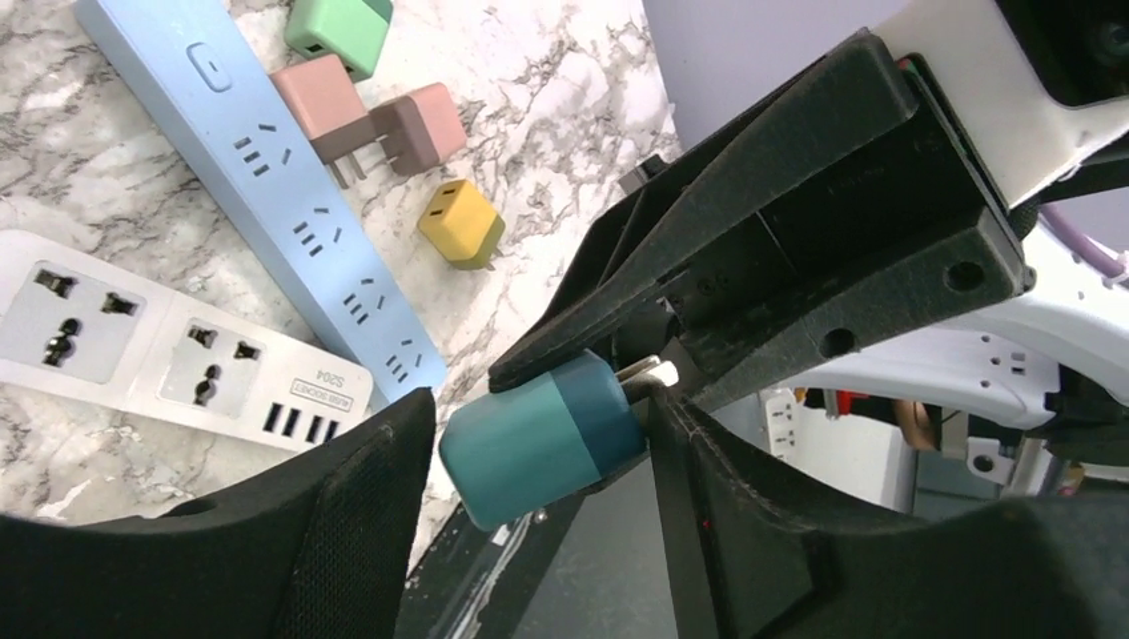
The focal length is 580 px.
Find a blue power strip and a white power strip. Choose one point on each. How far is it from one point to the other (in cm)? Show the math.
Blue power strip: pixel (177, 52), depth ≈ 22.4 cm
White power strip: pixel (111, 342), depth ≈ 20.7 cm
Gap in the image plane ≈ 11.4 cm
Depth gap = 22.4 - 20.7 = 1.7 cm
Total distance = √(gap in the image plane² + depth gap²) = √(11.4² + 1.7²) = 11.5 cm
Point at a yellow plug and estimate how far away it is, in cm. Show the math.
Location: (459, 225)
Edge pixels: (434, 195), (490, 256)
Apparent size = √((490 - 434)² + (256 - 195)²) = 83 px
Physical size ≈ 5.1 cm
Distance from the camera = focal length · physical size / apparent size = 580 · 5.1 / 83 = 35.6 cm
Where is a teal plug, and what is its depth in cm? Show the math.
Location: (546, 435)
Edge pixels: (540, 376), (590, 484)
Apparent size = √((590 - 540)² + (484 - 376)²) = 119 px
Physical size ≈ 2.8 cm
Distance from the camera = focal length · physical size / apparent size = 580 · 2.8 / 119 = 13.6 cm
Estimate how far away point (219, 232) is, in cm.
26.5
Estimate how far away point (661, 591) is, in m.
0.656
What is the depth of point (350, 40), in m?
0.289
